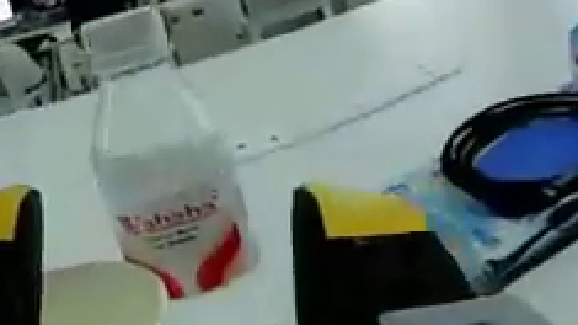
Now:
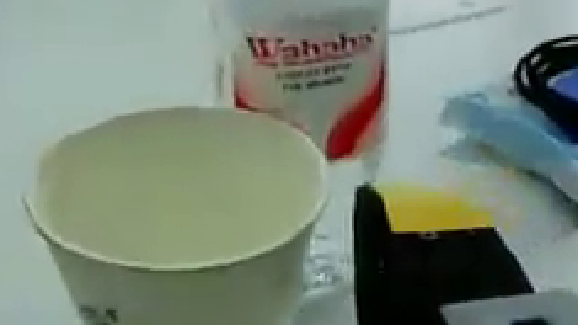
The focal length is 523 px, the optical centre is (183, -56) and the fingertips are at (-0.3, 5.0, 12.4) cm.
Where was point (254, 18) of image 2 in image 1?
[120, 201]
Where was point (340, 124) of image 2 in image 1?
[204, 265]
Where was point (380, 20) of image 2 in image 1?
[220, 184]
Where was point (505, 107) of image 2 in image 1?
[426, 193]
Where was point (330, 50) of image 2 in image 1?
[178, 218]
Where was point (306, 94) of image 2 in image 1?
[169, 251]
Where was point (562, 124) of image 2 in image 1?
[481, 199]
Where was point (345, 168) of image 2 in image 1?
[218, 294]
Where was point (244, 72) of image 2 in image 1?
[124, 239]
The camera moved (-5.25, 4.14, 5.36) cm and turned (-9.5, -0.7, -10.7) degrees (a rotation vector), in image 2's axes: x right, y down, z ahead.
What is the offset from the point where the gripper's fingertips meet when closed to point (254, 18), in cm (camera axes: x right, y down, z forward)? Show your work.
In image 1: (120, 201)
Lens distortion: noticeable, but triangulation still works here
Corrected for the turn = (120, 201) rotated by (9.5, 0.7, 10.7) degrees = (94, 87)
Disparity in x = 94 - 254 = -160 px
Pixels from centre = 94 - 183 = -89 px
Depth = (focal length * move right - pixels from centre * move ahead) / disparity = (523 * (-5.25) - (-89) * 5.36) / (-160) = (-2745.75 - (-477.04)) / (-160) = -2268.71 / (-160) = 14.2 cm
Right of the camera = (x - centre x) * depth / focal length = (254 - 183) * 14.2 / 523 = 1.9 cm
Down from the camera = (y - centre y) * depth / focal length = (18 - (-56)) * 14.2 / 523 = 2.0 cm
Offset = (right, down, depth) - fingertips = (1.9, 2.0, 14.2) - (-0.3, 5.0, 12.4) = (2.2, -3.0, 1.8) cm
Between the fingers? no
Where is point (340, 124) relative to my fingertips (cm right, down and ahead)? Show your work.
In image 1: (204, 265)
Lens distortion: too large to triangulate
Depth ≈ 14.9 cm
Right of the camera ≈ 4.8 cm
Down from the camera ≈ 5.5 cm
Offset = (right, down, depth) - fingertips = (4.8, 5.5, 14.9) - (-0.3, 5.0, 12.4) = (5.1, 0.5, 2.5) cm
Between the fingers? no
